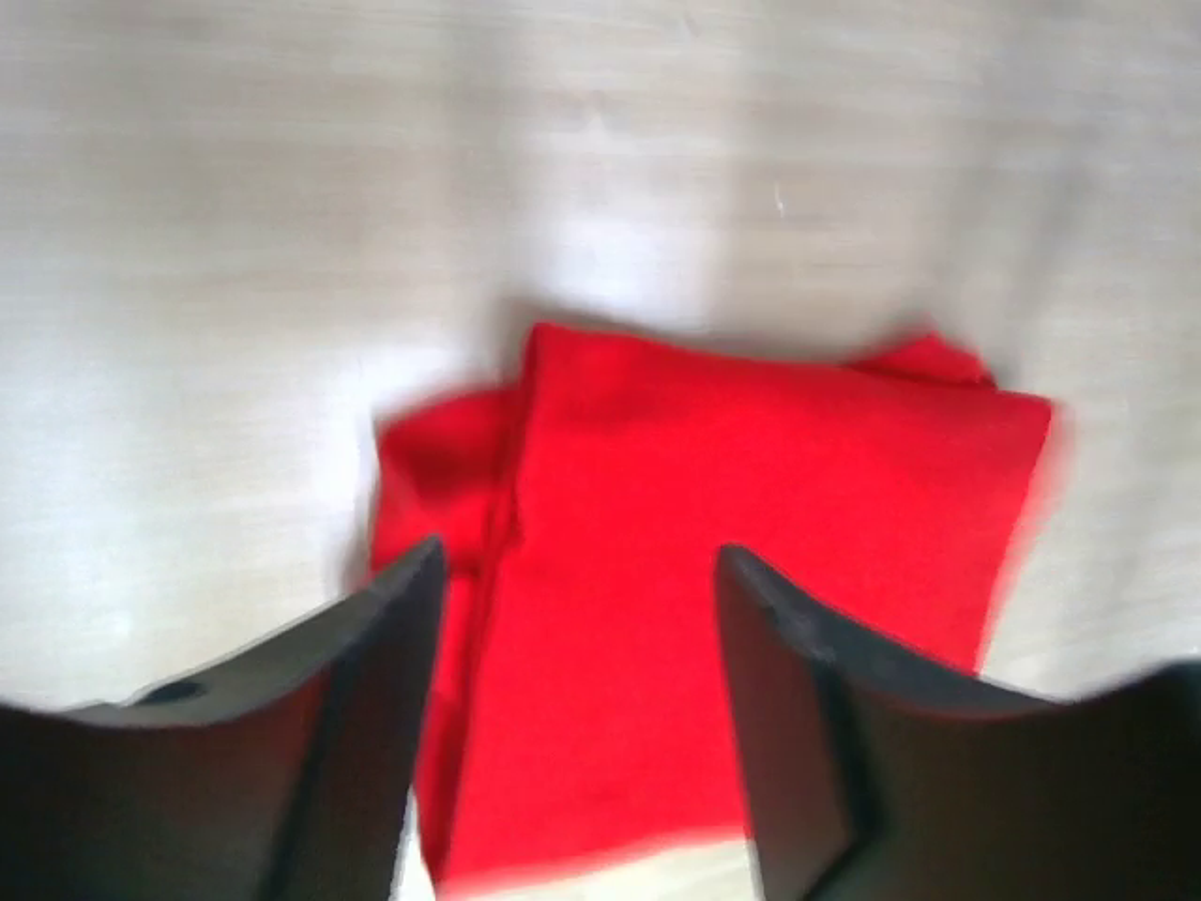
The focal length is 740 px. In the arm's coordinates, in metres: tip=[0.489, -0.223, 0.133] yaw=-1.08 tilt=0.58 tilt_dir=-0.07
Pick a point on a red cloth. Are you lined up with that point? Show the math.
Red cloth: at (582, 488)
Where the gripper would land: (477, 387)
Offset right in the picture ~ 0.031 m
Offset up in the picture ~ -0.035 m
Picture right, in the arm's axes = (cos(yaw), sin(yaw)) = (cos(-1.08), sin(-1.08)) = (0.471, -0.882)
Picture up, in the arm's axes = (-sin(yaw), cos(yaw)) = (0.882, 0.471)
Move = offset right * picture right + offset up * picture up = 0.031 * (0.471, -0.882) + (-0.035) * (0.882, 0.471) = (-0.016, -0.044) m
Goal = tip + move = (0.489, -0.223) + (-0.016, -0.044) = (0.473, -0.267) m
Length of the move = sqrt((-0.016)**2 + (-0.044)**2) = 0.047 m
Lined up (within 0.02 m)? 0.047 >= 0.02, so no
